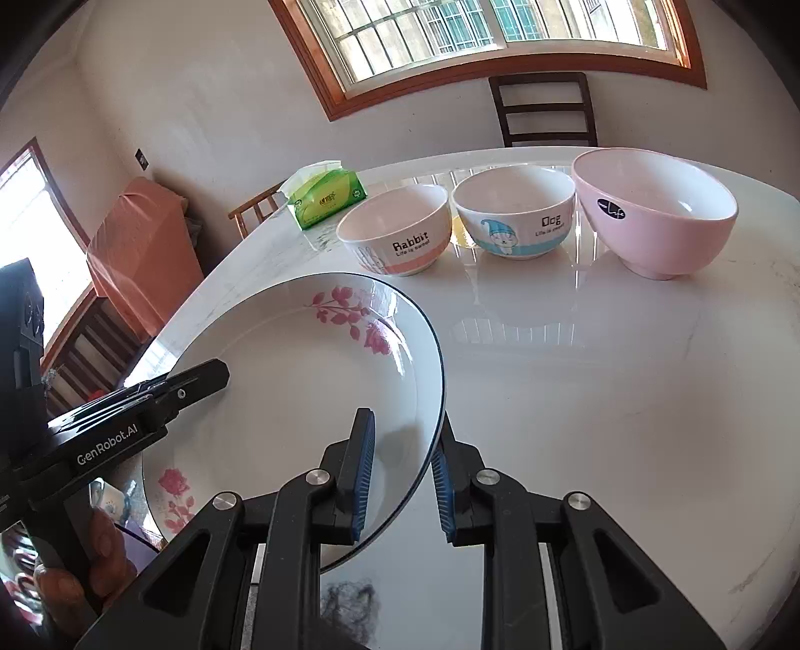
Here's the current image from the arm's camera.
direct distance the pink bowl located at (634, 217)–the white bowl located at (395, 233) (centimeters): 18.3
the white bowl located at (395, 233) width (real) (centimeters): 9.6
